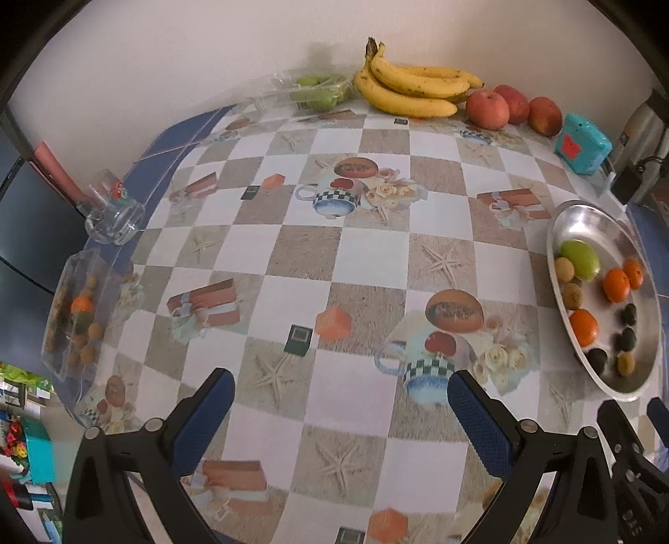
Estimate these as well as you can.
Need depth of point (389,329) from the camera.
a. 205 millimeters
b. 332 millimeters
a

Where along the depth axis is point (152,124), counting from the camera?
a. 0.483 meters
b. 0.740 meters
a

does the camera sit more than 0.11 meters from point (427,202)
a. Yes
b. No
a

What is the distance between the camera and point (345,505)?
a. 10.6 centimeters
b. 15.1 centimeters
b

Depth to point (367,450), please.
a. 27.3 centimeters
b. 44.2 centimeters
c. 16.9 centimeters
c

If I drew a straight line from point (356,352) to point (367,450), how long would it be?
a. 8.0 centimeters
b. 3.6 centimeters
a

